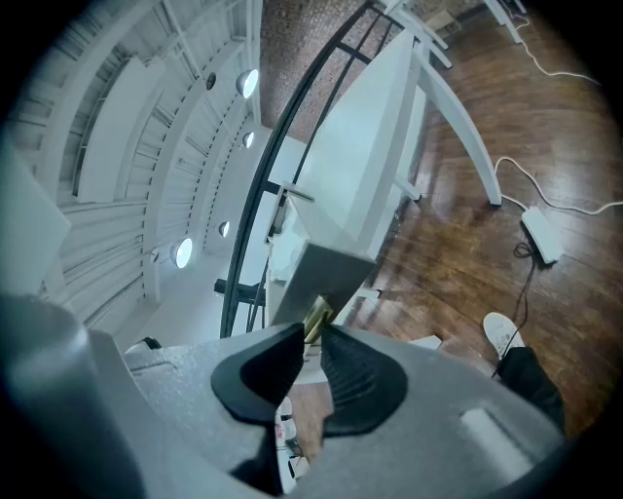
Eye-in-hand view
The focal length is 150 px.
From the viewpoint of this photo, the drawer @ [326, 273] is 10 centimeters away.
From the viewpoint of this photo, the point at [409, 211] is 84 centimeters away.
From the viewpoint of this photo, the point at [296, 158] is 486 centimeters away.
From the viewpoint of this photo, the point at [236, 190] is 436 centimeters away.
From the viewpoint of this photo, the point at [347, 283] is 10 centimeters away.
